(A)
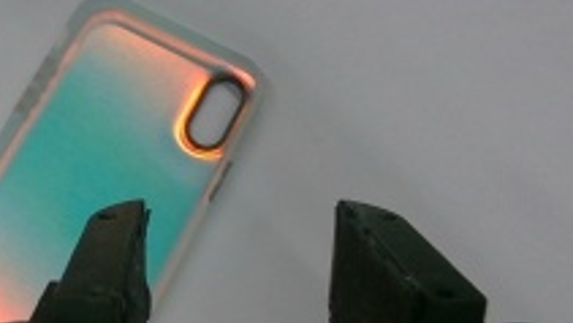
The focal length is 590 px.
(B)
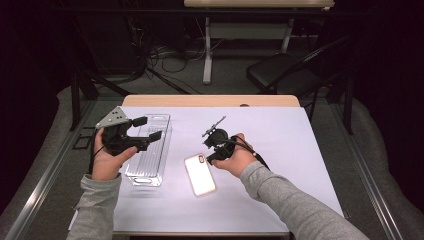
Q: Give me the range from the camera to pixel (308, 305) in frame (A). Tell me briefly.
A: Estimated at 0.202 meters.
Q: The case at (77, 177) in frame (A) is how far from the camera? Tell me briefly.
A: It's roughly 0.197 meters from the lens.
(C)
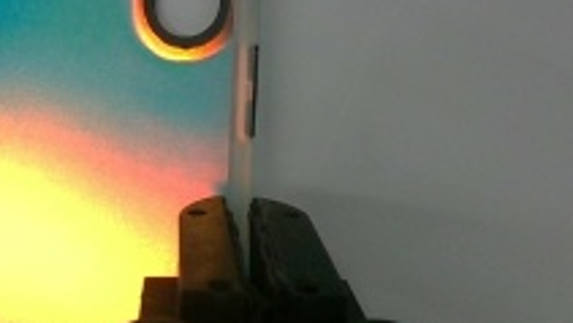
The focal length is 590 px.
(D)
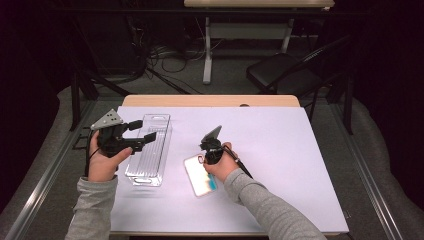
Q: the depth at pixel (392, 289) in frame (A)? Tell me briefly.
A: Roughly 0.082 meters.
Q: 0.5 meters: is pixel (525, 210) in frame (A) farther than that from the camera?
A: No.
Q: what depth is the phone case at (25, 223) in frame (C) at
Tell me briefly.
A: Maybe 0.112 meters.
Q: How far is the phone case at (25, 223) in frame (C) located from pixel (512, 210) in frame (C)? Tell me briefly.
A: approx 0.092 meters
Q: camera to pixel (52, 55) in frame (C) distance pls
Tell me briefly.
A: About 0.111 meters.
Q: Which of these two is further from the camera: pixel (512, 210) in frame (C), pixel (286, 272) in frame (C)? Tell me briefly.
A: The more distant is pixel (512, 210) in frame (C).
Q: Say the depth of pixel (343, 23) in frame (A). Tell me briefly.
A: Approximately 0.232 meters.
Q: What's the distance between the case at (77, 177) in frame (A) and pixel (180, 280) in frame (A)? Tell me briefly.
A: Close to 0.051 meters.
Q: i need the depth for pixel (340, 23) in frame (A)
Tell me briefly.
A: Maybe 0.232 meters.
